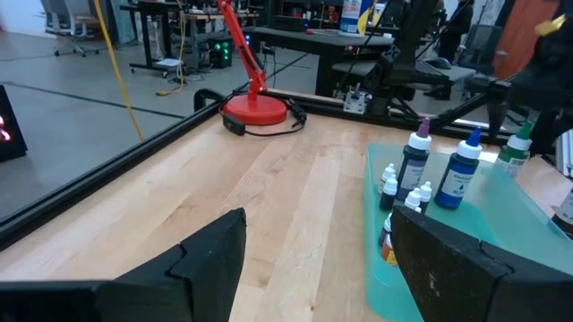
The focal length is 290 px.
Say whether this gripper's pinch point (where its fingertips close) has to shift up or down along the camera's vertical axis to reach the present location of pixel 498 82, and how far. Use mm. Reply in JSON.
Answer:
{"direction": "up", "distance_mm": 137}

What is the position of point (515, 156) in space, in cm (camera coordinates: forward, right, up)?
(42.2, 33.4, 1.0)

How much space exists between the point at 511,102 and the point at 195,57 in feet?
15.68

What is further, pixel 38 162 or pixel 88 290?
pixel 38 162

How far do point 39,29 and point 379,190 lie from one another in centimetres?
697.0

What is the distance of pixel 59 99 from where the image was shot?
3016mm

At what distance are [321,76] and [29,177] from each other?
6.226 ft

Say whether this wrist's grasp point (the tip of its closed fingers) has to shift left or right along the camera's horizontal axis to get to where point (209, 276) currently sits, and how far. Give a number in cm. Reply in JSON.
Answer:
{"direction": "left", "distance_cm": 2.9}

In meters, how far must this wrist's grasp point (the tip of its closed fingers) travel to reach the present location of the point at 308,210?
0.27

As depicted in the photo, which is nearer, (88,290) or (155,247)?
(88,290)

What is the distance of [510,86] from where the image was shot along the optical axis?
0.38 m

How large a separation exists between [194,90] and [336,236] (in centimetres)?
376.8

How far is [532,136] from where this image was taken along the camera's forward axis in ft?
2.09

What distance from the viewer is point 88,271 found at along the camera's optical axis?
0.836 ft

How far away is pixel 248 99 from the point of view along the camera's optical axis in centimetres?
68.8

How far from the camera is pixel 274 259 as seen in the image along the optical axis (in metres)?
0.29

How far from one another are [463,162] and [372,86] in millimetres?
364

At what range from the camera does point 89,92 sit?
10.834 ft

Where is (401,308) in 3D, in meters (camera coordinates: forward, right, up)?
(0.239, 0.094, -0.120)

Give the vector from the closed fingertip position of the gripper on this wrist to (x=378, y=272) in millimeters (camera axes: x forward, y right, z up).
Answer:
(149, 70, -78)

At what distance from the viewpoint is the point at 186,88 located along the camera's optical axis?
12.507ft

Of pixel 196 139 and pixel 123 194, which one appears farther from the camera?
pixel 196 139

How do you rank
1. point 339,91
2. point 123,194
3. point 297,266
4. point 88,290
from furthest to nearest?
point 339,91 → point 123,194 → point 297,266 → point 88,290

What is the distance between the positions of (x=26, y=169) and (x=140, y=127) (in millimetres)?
902

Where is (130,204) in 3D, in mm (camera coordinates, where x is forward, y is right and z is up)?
(349, -192, -49)

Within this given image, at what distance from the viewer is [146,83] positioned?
12.472 ft

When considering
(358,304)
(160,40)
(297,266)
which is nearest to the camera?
(358,304)
